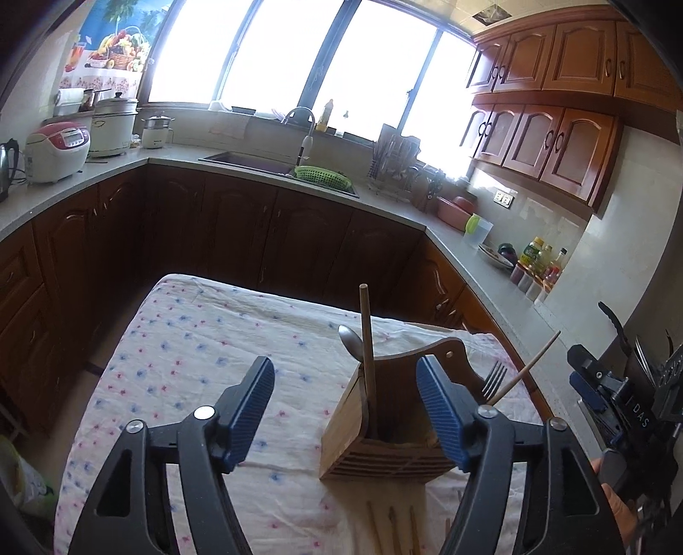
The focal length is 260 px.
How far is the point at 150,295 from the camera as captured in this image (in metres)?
0.355

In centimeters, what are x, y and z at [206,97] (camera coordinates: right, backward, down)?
(-97.8, -126.4, -136.3)

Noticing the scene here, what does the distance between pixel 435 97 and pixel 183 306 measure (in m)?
1.985

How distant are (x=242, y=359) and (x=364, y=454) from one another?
0.718ft

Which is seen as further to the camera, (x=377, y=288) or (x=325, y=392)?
(x=377, y=288)

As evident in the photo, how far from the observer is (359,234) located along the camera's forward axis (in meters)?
1.214

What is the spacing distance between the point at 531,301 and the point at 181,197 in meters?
1.617

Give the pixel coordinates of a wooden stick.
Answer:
[366, 333]

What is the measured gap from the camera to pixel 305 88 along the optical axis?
1.337m

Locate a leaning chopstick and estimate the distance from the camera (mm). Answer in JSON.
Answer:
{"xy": [524, 369], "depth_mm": 205}

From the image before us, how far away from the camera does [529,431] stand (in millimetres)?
64

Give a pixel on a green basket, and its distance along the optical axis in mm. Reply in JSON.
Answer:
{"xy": [325, 177], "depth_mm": 1151}

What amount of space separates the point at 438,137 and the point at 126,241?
2.045 metres

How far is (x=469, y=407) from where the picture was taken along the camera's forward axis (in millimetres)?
76

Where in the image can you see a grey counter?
(397, 205)

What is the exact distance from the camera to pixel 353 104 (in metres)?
1.437

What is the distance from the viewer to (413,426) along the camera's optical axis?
0.220 metres

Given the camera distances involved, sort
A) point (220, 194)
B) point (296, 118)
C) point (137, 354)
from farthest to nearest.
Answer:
point (296, 118) → point (220, 194) → point (137, 354)

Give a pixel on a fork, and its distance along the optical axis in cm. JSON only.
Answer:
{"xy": [494, 378], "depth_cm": 23.1}

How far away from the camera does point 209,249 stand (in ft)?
3.828

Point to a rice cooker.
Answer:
[58, 152]

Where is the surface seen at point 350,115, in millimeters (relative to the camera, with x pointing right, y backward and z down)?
(28, -1467, -1185)

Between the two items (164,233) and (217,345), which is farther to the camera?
(164,233)
